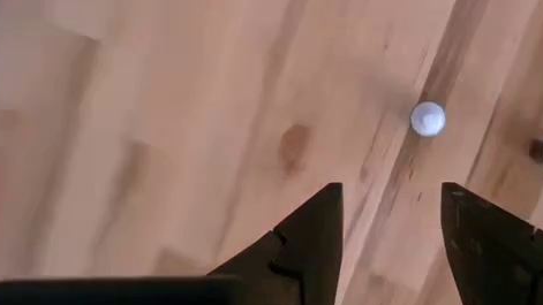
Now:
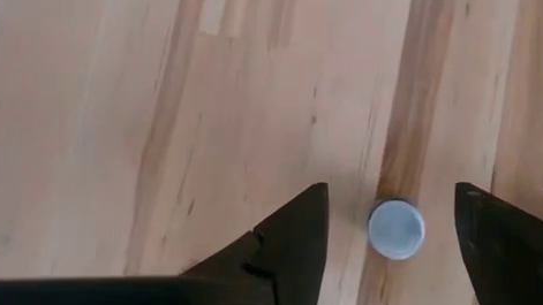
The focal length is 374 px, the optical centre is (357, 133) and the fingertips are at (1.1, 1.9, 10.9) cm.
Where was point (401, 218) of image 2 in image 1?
[431, 114]
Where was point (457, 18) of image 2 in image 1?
out of view
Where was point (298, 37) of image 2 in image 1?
out of view
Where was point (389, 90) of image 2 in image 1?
[439, 33]
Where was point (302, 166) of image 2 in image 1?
[372, 78]
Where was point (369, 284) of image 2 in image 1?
[403, 157]
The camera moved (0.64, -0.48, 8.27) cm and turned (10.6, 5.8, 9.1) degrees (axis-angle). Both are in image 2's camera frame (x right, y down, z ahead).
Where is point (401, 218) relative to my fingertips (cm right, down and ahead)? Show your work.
Same point in image 1: (431, 114)
Lens distortion: small
Corrected for the turn = (431, 114) rotated by (-10.6, -5.8, -9.1) degrees = (394, 175)
Parallax in y = 175 - 218 = -43 px
Pixels from centre = 175 - 133 = 42 px
Depth = (focal length × move down - pixels from centre × move ahead) / parallax = (374 × (-0.48) - 42 × 8.27) / (-43) = (-179.52 - 347.34) / (-43) = -526.86 / (-43) = 12.3 cm
Right of the camera = (x - centre x) × depth / focal length = (401 - 357) × 12.3 / 374 = 1.4 cm
Down from the camera = (y - centre y) × depth / focal length = (218 - 133) × 12.3 / 374 = 2.8 cm
Offset = (right, down, depth) - fingertips = (1.4, 2.8, 12.3) - (1.1, 1.9, 10.9) = (0.3, 0.9, 1.4) cm
Between the fingers? maybe
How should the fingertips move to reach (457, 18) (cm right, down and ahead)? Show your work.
Same point in image 1: out of view, so can't triangulate
Estimated depth ≈ 15.4 cm
Right of the camera = (x - centre x) × depth / focal length = (457 - 357) × 15.4 / 374 = 4.1 cm
Down from the camera = (y - centre y) × depth / focal length = (18 - 133) × 15.4 / 374 = -4.7 cm
Offset = (right, down, depth) - fingertips = (4.1, -4.7, 15.4) - (1.1, 1.9, 10.9) = (3.0, -6.6, 4.5) cm
Between the fingers? no
